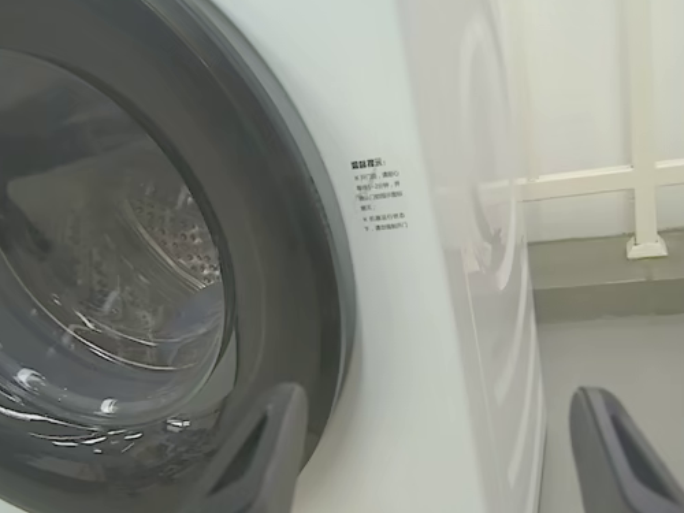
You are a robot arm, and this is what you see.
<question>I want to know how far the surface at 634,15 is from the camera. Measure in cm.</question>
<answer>~119.6 cm</answer>
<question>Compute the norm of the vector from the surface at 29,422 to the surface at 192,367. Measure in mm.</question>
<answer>~157 mm</answer>
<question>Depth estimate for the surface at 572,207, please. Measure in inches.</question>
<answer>~55.5 in</answer>
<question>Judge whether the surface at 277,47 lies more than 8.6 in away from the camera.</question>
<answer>yep</answer>
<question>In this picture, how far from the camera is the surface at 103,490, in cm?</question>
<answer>~56.2 cm</answer>
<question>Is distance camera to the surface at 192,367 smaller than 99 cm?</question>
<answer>yep</answer>
